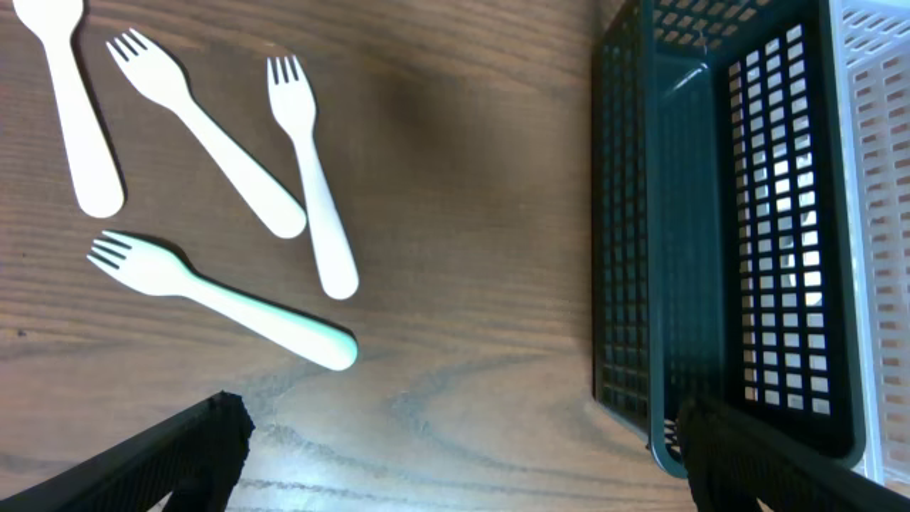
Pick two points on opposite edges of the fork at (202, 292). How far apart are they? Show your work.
Real size ≈ 15.9 cm
Endpoints: (92, 243), (353, 359)
Apparent size = √((353 − 92)² + (359 − 243)²) = 286 px
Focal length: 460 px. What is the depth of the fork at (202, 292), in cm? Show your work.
Depth = focal length × real size ÷ apparent size = 460 × 15.9 ÷ 286 = 25.6 cm
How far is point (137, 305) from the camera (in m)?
0.256
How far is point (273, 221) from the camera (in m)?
0.276
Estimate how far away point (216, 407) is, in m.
0.086
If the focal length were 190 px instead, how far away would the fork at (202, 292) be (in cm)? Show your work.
Depth = focal length × real size ÷ apparent size = 190 × 15.9 ÷ 286 = 10.6 cm
